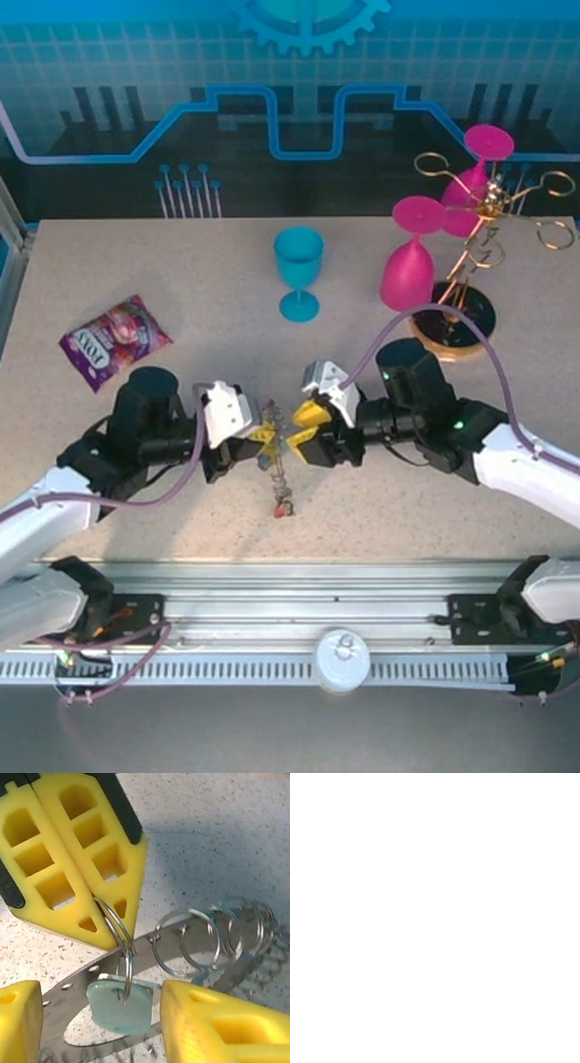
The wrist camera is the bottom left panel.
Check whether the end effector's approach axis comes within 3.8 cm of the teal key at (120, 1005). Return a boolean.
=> True
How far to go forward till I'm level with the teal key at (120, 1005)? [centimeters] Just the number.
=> 1.7
